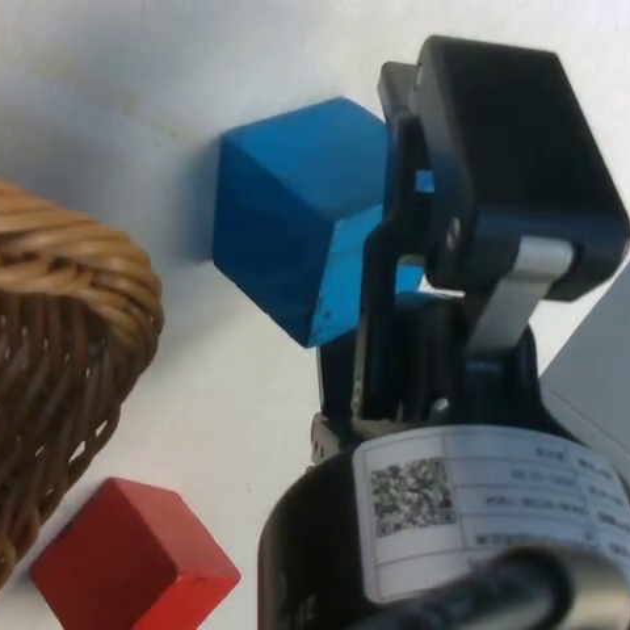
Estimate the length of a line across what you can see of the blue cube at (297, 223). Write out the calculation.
True size: about 6.8 cm
Opposite edges: (288, 332), (307, 108)
Apparent size = sqrt((307 - 288)^2 + (332 - 108)^2) = 225 px
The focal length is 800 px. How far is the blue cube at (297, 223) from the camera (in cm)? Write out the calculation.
Distance from the camera = focal length * true size / apparent size = 800 * 6.8 / 225 = 24.2 cm
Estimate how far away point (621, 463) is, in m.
1.209
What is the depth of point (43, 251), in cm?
12.8
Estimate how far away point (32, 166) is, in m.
0.195
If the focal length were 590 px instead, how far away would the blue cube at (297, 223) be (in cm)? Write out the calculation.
Distance from the camera = focal length * true size / apparent size = 590 * 6.8 / 225 = 17.8 cm
